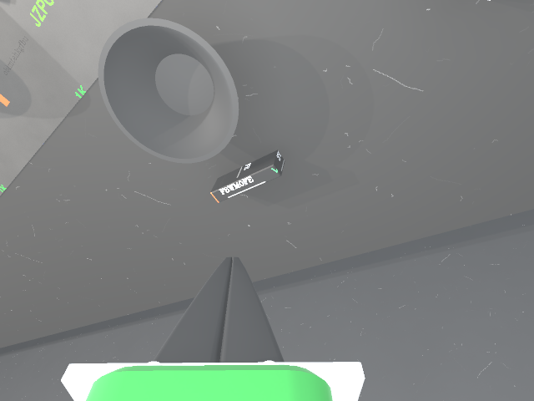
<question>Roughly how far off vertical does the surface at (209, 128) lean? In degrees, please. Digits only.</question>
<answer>39</answer>
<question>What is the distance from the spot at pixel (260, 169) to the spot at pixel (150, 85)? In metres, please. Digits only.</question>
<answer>0.100</answer>
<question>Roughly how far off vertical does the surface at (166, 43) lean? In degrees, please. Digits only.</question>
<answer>40</answer>
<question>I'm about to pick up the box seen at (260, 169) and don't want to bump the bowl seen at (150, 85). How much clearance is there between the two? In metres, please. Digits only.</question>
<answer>0.031</answer>
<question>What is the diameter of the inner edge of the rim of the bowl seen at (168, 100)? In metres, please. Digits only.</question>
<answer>0.087</answer>
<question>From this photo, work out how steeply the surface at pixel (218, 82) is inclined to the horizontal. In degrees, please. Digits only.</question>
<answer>50</answer>
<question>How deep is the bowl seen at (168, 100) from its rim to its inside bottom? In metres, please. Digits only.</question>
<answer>0.028</answer>
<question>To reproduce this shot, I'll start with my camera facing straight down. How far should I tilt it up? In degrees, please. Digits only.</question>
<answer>39</answer>
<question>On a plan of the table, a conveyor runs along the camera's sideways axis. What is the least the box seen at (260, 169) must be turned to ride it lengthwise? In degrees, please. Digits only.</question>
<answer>32</answer>
